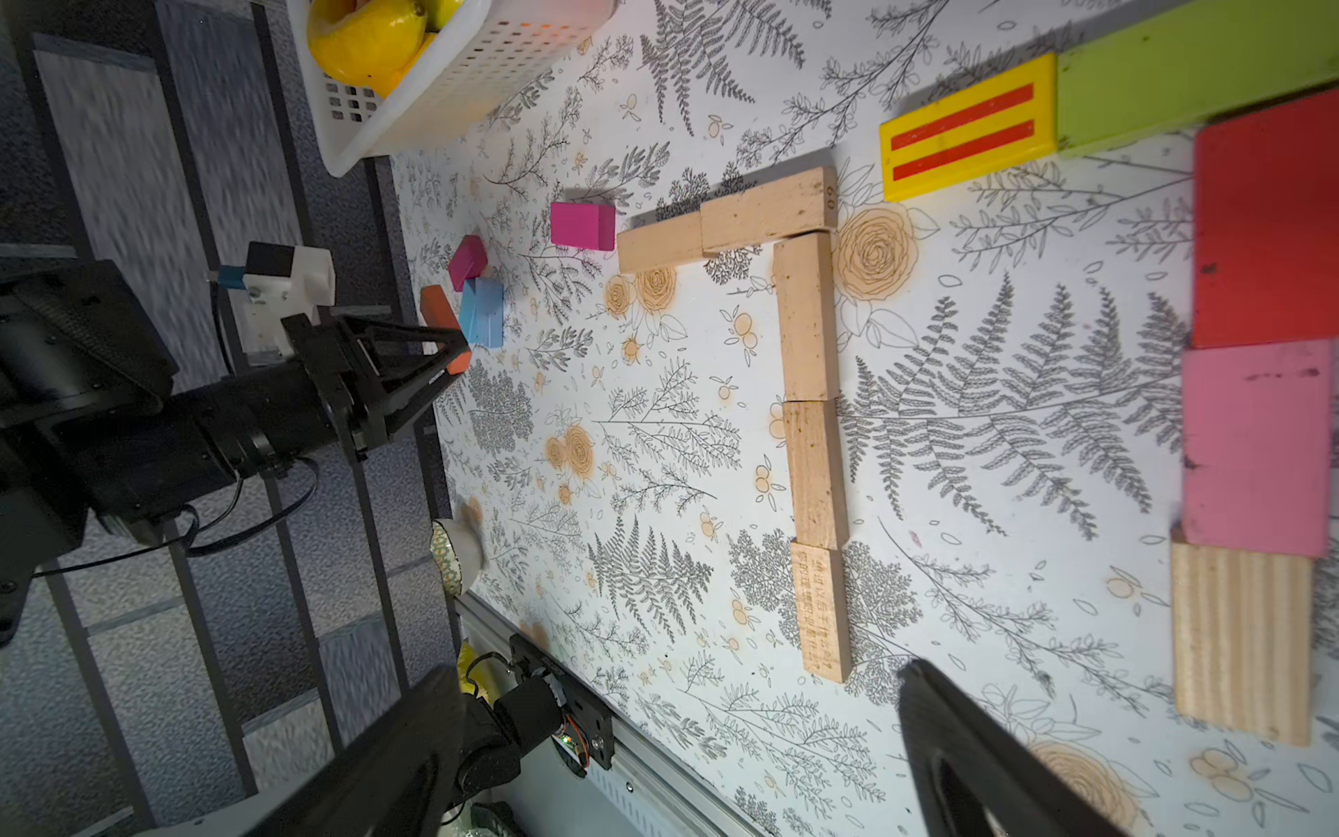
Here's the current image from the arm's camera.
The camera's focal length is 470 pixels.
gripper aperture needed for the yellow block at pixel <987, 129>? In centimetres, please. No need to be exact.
approx. 3 cm

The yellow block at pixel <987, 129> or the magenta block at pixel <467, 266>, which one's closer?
the yellow block

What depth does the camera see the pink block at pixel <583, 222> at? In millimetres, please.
approx. 337 mm

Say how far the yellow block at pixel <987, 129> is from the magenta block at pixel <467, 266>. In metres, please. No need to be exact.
approx. 0.45 m

